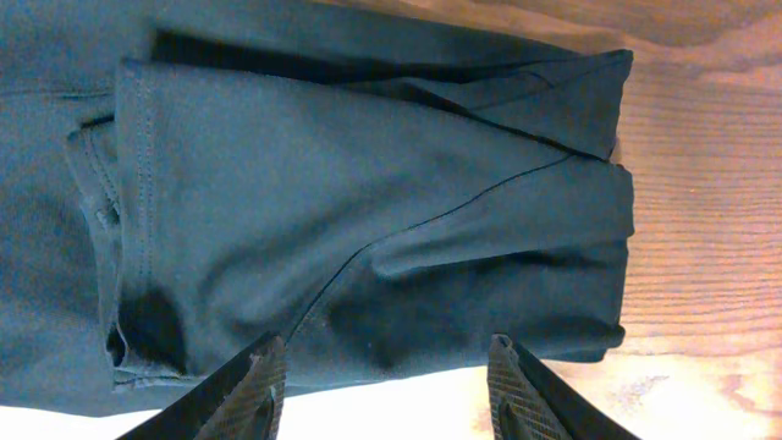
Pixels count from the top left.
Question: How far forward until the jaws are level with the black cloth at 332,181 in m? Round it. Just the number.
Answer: 0.10

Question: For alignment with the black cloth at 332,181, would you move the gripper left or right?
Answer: left

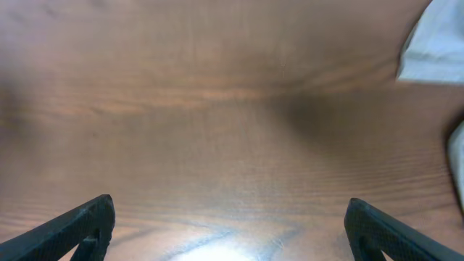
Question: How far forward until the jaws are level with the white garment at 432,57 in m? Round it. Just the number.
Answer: 0.24

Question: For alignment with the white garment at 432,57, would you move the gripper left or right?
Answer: right

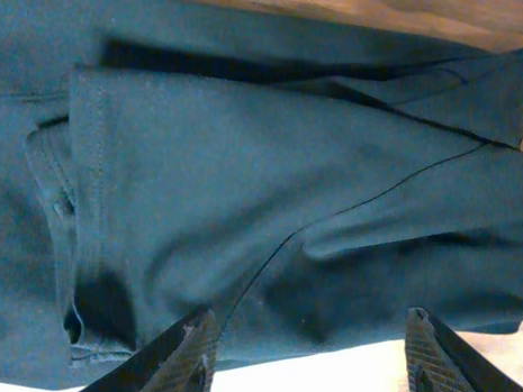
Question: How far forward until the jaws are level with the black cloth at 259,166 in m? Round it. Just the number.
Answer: 0.09

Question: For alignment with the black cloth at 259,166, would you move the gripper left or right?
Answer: left

